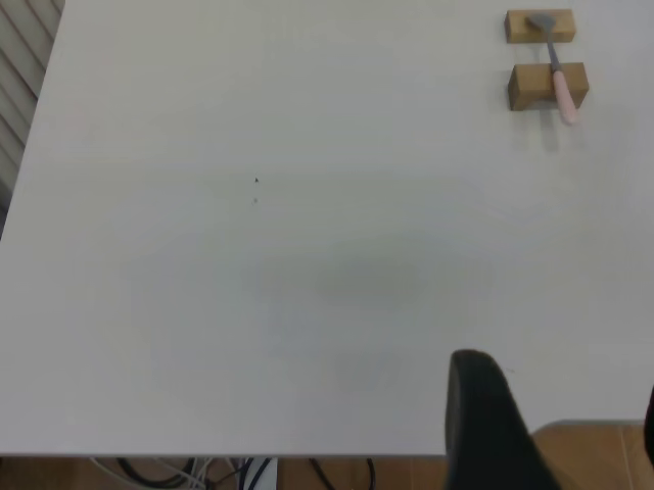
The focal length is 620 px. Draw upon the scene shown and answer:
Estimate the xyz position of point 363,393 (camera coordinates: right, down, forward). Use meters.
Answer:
(0.022, 0.107, 0.475)

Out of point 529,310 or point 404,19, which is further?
point 404,19

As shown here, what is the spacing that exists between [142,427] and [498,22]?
49.4cm

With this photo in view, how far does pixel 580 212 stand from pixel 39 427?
0.464m

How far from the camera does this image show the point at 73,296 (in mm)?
519

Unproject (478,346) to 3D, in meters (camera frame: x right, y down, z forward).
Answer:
(0.112, 0.073, 0.486)

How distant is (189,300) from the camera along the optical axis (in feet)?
1.684

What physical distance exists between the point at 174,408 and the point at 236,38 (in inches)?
14.50

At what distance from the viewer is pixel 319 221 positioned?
1.769ft

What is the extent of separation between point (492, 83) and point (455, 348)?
0.863 ft

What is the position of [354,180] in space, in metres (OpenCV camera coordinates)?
(0.018, -0.065, 0.555)

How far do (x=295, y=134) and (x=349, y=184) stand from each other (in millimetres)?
74

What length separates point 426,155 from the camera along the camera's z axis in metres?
0.562

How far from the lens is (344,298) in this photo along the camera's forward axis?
50.8 cm

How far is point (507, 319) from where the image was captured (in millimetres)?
494

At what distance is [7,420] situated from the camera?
0.479 meters

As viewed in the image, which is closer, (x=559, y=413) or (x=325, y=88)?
(x=559, y=413)

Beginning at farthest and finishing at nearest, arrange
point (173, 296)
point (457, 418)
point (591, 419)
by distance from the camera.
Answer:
1. point (173, 296)
2. point (591, 419)
3. point (457, 418)

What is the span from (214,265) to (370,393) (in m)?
0.168

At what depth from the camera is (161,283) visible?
52.1 centimetres

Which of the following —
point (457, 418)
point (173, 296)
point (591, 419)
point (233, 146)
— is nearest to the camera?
point (457, 418)

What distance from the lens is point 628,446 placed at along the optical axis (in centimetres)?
115.8

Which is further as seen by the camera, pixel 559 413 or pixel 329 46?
pixel 329 46
